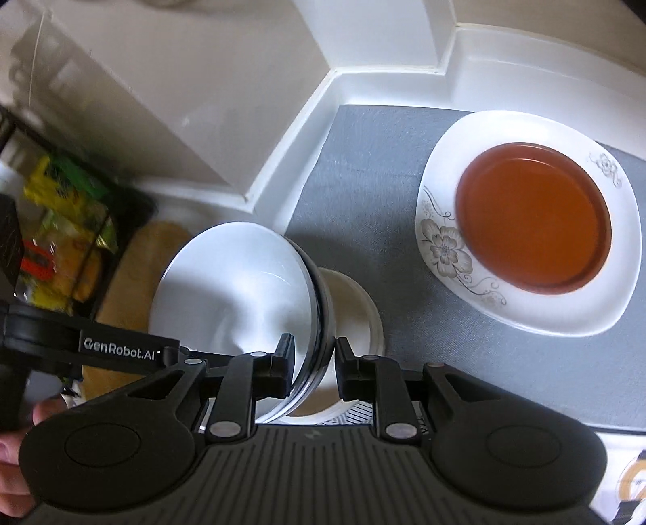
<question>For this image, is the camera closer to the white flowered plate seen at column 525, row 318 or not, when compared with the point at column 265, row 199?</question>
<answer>Yes.</answer>
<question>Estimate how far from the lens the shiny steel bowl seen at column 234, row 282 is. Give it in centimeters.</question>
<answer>Roughly 18.5 centimeters.</answer>
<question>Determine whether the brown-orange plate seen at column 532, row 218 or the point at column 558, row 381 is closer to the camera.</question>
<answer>The point at column 558, row 381.</answer>
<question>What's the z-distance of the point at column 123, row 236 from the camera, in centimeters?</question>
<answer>Roughly 45.7 centimeters.</answer>
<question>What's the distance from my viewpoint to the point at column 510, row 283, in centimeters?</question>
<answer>Roughly 19.9 centimeters.</answer>
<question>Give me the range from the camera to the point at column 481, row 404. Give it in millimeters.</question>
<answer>Roughly 61 millimeters.</answer>
